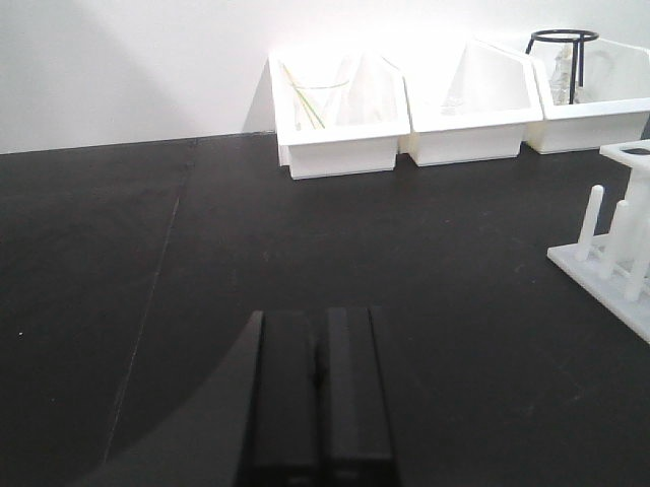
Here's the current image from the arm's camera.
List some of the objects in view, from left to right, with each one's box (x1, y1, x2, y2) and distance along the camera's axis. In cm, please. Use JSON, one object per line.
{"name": "white plastic bin", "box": [269, 49, 410, 179], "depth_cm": 66.9}
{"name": "white plastic bin", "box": [386, 40, 542, 165], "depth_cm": 74.3}
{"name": "white plastic bin", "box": [525, 39, 650, 153], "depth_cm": 60.2}
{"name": "black ring stand", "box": [526, 29, 599, 105], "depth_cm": 63.5}
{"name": "clear plastic bottle", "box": [549, 44, 573, 105], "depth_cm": 67.6}

